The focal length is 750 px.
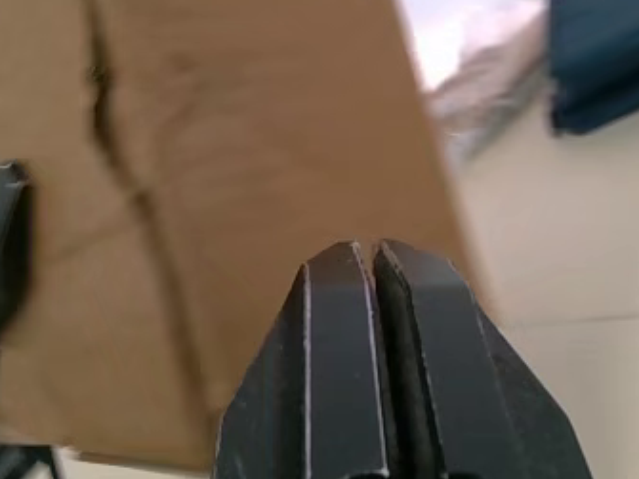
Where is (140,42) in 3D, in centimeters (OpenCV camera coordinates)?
(-2.7, -2.9, 11.0)

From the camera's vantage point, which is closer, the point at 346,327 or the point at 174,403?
the point at 346,327

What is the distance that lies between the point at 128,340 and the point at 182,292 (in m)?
0.02

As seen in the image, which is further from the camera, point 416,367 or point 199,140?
point 199,140

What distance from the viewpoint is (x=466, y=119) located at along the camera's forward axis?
64.2 centimetres

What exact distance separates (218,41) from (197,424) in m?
0.06

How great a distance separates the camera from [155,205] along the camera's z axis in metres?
0.11

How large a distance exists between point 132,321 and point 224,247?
0.02 m

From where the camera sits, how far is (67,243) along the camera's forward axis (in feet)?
0.44

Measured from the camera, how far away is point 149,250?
111 mm

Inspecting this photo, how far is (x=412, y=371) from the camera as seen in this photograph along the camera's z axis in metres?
0.07

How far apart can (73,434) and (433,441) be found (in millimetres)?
112

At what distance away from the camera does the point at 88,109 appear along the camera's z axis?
0.11 metres

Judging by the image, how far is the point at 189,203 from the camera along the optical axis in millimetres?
113

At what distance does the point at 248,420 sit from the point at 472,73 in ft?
2.13

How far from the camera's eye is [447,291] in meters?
0.08

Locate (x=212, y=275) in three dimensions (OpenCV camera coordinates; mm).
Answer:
(-16, 5, 113)

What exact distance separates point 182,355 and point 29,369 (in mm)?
69

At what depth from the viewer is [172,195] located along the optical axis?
0.365 feet

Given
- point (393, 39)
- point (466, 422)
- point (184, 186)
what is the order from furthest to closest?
point (393, 39)
point (184, 186)
point (466, 422)

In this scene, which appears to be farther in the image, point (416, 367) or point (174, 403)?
point (174, 403)

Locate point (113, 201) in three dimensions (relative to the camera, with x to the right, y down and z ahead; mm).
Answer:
(-32, -6, 116)

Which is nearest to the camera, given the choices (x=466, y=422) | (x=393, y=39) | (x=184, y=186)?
(x=466, y=422)
